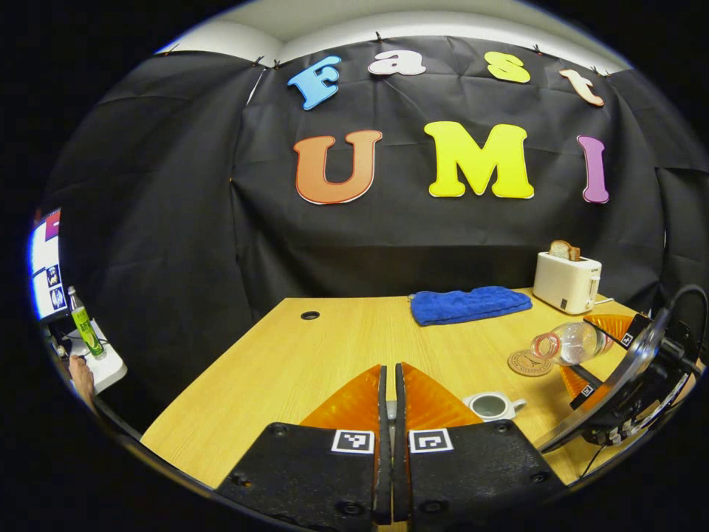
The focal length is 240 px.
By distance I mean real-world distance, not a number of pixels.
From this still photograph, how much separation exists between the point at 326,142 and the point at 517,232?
0.697m

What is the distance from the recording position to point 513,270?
610 mm

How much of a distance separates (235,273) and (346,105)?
30.83 inches

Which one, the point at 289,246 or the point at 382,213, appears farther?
the point at 289,246

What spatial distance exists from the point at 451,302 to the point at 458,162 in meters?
0.461

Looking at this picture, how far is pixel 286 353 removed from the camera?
42.6 centimetres

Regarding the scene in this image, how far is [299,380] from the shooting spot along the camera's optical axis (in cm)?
34.1

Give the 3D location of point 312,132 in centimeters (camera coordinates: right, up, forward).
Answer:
(-16.9, 52.8, 70.1)

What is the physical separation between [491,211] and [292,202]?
615 mm

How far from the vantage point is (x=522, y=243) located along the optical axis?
1.888 ft

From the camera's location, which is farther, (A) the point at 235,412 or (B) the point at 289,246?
(B) the point at 289,246

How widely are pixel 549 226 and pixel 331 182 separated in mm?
707

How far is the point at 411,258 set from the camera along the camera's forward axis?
674 mm

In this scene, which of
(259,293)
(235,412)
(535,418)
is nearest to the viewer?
(535,418)

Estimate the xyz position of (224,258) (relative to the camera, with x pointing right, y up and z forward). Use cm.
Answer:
(-45.7, 3.2, 73.9)

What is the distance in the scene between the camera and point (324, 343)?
18.38 inches

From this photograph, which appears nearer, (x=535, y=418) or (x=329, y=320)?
(x=535, y=418)

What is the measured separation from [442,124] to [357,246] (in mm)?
518

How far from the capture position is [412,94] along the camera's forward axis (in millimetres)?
580

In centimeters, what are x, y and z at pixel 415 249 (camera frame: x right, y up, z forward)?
(17.5, 5.5, 66.4)

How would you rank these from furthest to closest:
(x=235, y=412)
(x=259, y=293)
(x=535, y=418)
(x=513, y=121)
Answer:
(x=259, y=293), (x=513, y=121), (x=235, y=412), (x=535, y=418)

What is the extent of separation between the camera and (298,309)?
0.667 meters

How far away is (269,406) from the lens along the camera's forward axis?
0.272 metres
